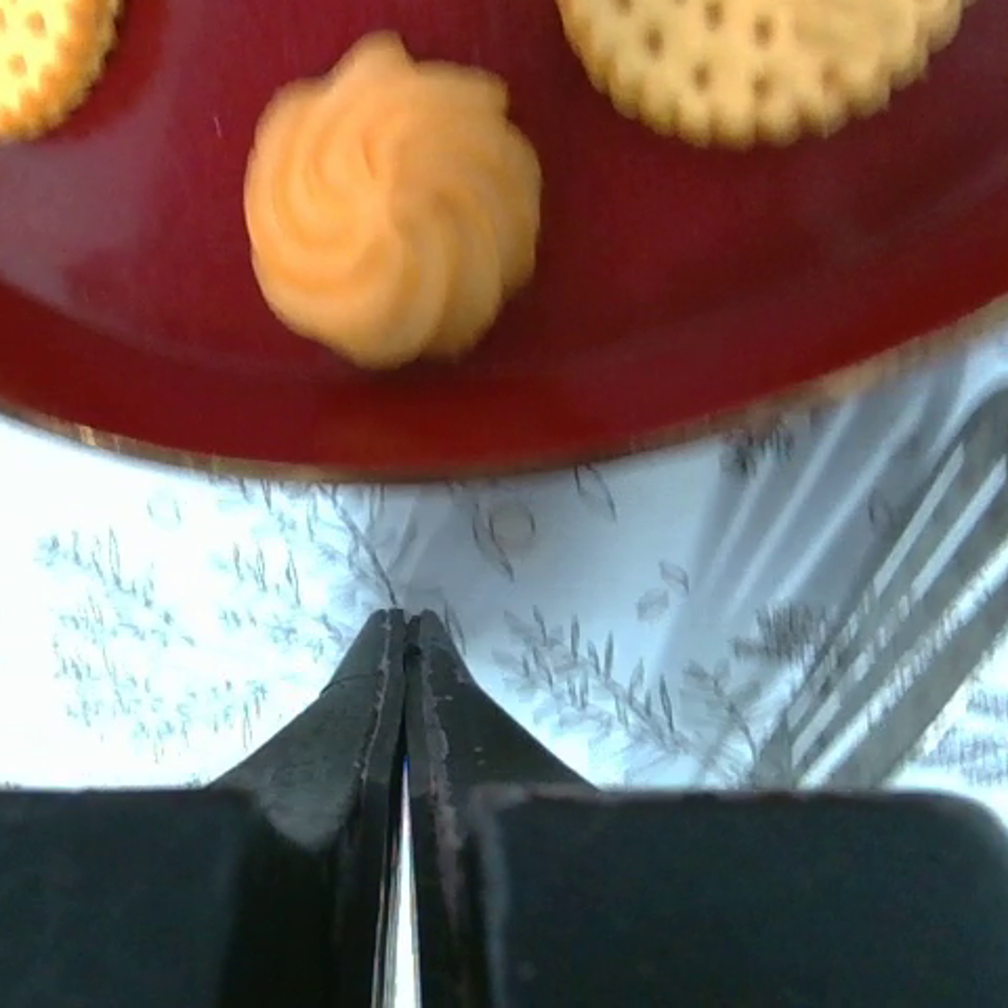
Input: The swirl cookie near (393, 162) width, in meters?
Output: 0.041
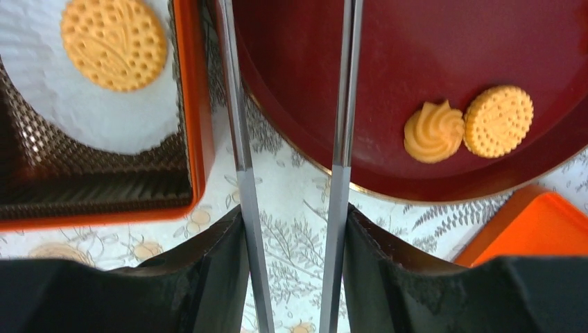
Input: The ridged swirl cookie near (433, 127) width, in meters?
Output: 0.040
